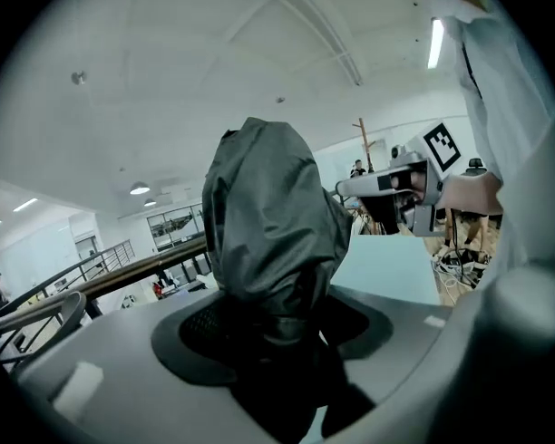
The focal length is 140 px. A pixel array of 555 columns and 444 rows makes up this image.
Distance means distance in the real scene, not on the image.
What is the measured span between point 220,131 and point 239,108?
1161mm

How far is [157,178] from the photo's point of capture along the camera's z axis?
15.008ft

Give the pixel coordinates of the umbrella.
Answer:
(269,227)

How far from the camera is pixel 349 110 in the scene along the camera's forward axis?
303.6cm

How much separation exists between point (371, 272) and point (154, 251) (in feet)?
27.348

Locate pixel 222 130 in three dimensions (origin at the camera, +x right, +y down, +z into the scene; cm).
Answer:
(-174.9, -295.2, 369.1)

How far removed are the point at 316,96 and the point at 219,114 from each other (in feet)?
9.104

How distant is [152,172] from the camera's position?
4019 millimetres

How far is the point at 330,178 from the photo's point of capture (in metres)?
5.913

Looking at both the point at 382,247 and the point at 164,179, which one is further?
the point at 164,179

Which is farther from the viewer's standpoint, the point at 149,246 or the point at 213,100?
the point at 149,246

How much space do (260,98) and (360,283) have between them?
418.3cm

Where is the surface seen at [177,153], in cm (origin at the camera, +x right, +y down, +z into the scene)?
(-349.2, -239.0, 381.1)

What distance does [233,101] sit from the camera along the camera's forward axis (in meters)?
2.610

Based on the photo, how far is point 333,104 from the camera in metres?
3.148

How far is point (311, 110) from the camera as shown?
3586 millimetres

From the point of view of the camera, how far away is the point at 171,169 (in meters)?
4.615
